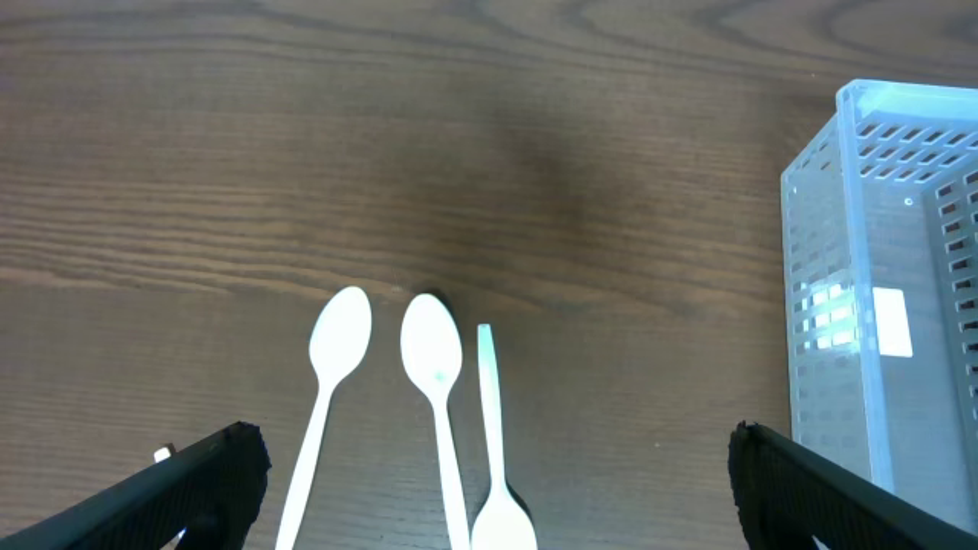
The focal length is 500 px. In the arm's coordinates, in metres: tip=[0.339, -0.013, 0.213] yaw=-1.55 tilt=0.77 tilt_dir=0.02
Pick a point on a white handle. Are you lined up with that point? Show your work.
White handle: pixel (456, 520)
Spot straight below the gripper: (487, 442)
Error right in the picture ≈ -0.019 m
Error up in the picture ≈ -0.045 m
Picture right, in the arm's axes = (cos(yaw), sin(yaw)) = (cos(-1.55), sin(-1.55)) = (0.021, -1.000)
Picture up, in the arm's axes = (-sin(yaw), cos(yaw)) = (1.000, 0.021)
Move = error right * picture right + error up * picture up = -0.019 * (0.021, -1.000) + (-0.045) * (1.000, 0.021) = (-0.045, 0.018) m
Goal = tip + move = (0.339, -0.013) + (-0.045, 0.018) = (0.294, 0.005) m
Distance to move = sqrt((-0.045)^2 + 0.018^2) = 0.048 m
Lined up (within 0.02 m)? 0.048 >= 0.02, so no
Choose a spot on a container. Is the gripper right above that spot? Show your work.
Container: pixel (880, 177)
Spot straight below the gripper: (487, 442)
Error right in the picture ≈ 0.271 m
Error up in the picture ≈ 0.175 m
Picture right, in the arm's axes = (cos(yaw), sin(yaw)) = (cos(-1.55), sin(-1.55)) = (0.021, -1.000)
Picture up, in the arm's axes = (-sin(yaw), cos(yaw)) = (1.000, 0.021)
Move = error right * picture right + error up * picture up = 0.271 * (0.021, -1.000) + 0.175 * (1.000, 0.021) = (0.181, -0.267) m
Goal = tip + move = (0.339, -0.013) + (0.181, -0.267) = (0.520, -0.280) m
Distance to move = sqrt(0.181^2 + (-0.267)^2) = 0.323 m
Lined up (within 0.02 m)? 0.323 >= 0.02, so no
